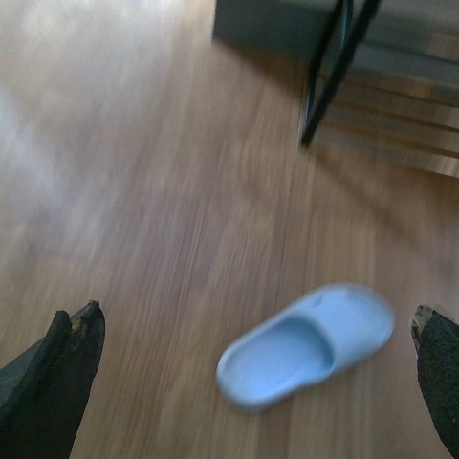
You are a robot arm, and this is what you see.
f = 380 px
[INFO] vertical fingertip jog to the pale blue slide in wrist frame: 29.6 centimeters down
[INFO] left/right shift for the pale blue slide: 13.6 centimeters right
[INFO] the pale blue slide approach-axis distance ahead of gripper: 30.0 centimeters
